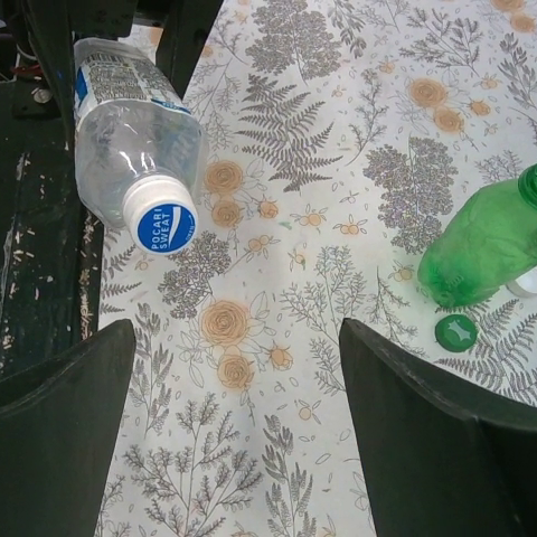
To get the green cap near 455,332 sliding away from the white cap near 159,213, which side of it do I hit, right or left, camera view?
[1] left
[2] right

1

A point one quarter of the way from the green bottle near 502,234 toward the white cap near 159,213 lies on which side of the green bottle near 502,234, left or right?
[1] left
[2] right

1

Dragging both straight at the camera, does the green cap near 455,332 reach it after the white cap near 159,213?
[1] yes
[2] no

1

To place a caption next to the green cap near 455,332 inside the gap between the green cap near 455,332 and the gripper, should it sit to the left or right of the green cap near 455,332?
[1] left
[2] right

1

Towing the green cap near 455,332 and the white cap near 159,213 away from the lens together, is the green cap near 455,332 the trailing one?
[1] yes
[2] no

2

